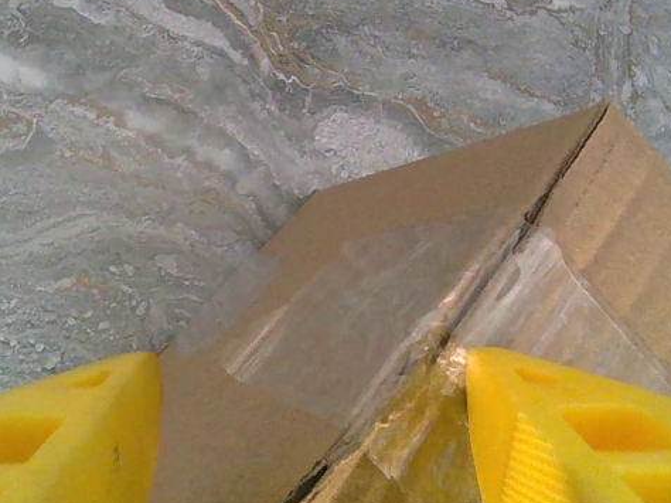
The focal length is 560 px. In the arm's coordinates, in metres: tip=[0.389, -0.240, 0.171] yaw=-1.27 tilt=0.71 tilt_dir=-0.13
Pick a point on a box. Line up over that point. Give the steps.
Box: at (269, 415)
Spot straight below the gripper: (187, 320)
Gap right in the picture ≈ 0.001 m
Gap up in the picture ≈ -0.011 m
Picture right, in the arm's axes = (cos(yaw), sin(yaw)) = (cos(-1.27), sin(-1.27)) = (0.296, -0.955)
Picture up, in the arm's axes = (-sin(yaw), cos(yaw)) = (0.955, 0.296)
Move = gap right × picture right + gap up × picture up = 0.001 × (0.296, -0.955) + (-0.011) × (0.955, 0.296) = (-0.010, -0.004) m
Goal = tip + move = (0.389, -0.240) + (-0.010, -0.004) = (0.379, -0.244) m
Distance to move = √((-0.010)² + (-0.004)²) = 0.011 m
Lined up to begin with (within 0.02 m)? 0.011 < 0.02, so yes
